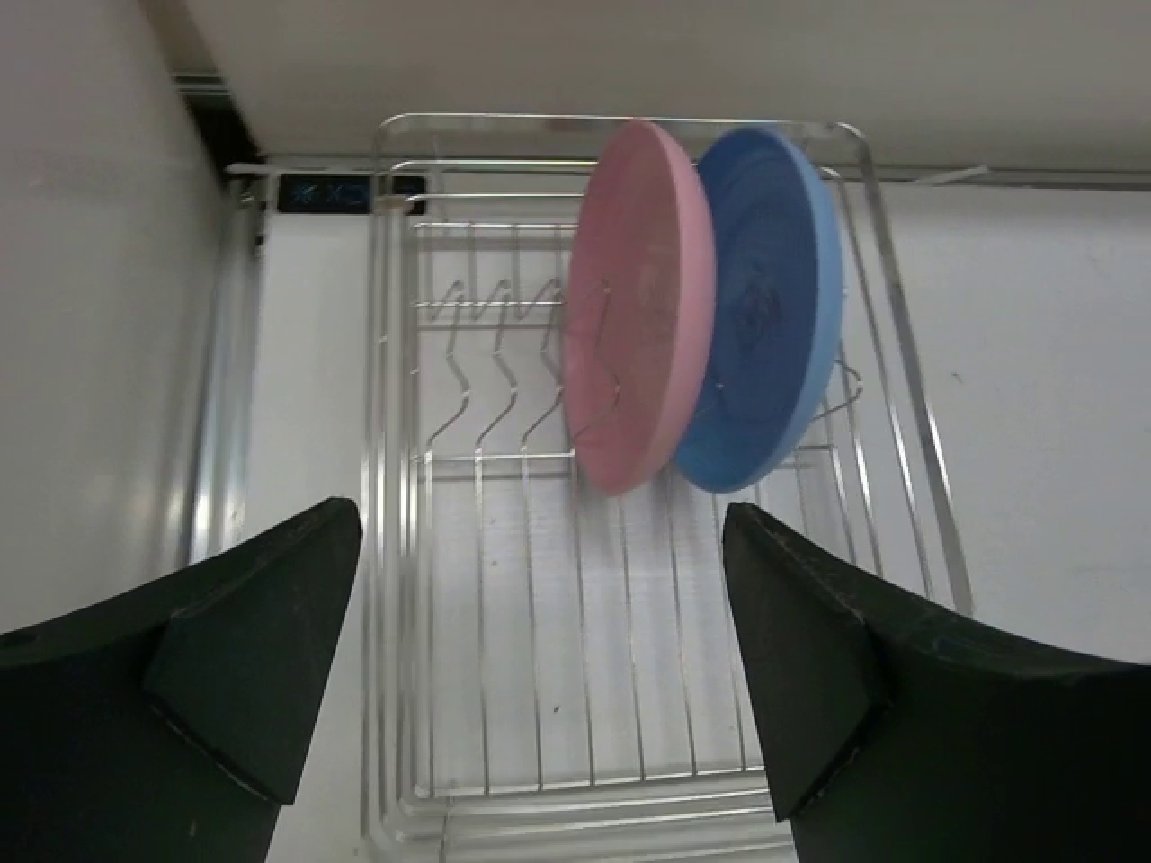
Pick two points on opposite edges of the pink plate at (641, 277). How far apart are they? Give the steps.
True size ≈ 17.2 cm
Opposite edges: (625, 489), (654, 127)
Apparent size = √((654 - 625)² + (489 - 127)²) = 363 px
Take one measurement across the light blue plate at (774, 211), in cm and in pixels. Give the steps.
True size ≈ 16.7 cm
Opposite edges: (750, 482), (778, 136)
Apparent size = √((778 - 750)² + (482 - 136)²) = 347 px
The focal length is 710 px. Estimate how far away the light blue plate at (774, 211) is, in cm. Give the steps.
Depth = focal length · true size / apparent size = 710 · 16.7 / 347 = 34.2 cm
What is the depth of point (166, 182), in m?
0.43
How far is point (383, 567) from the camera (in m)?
0.44
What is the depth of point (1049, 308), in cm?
54.9
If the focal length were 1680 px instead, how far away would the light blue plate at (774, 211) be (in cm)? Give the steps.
Depth = focal length · true size / apparent size = 1680 · 16.7 / 347 = 80.9 cm
